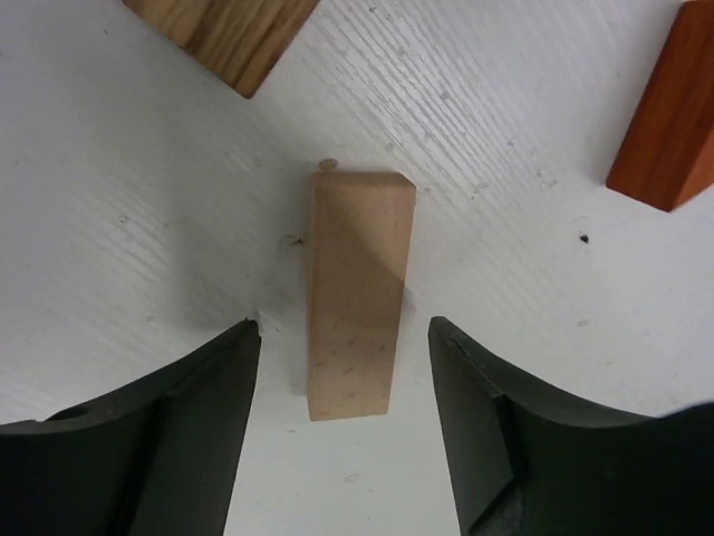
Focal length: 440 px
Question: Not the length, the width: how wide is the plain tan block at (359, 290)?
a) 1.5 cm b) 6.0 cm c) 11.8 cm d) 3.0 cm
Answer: d) 3.0 cm

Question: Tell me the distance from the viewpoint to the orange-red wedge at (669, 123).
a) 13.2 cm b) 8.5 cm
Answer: a) 13.2 cm

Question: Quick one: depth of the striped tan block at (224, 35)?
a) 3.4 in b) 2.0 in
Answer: a) 3.4 in

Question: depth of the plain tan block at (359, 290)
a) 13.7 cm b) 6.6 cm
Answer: a) 13.7 cm

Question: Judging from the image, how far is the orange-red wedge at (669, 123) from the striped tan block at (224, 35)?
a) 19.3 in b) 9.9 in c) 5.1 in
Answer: c) 5.1 in

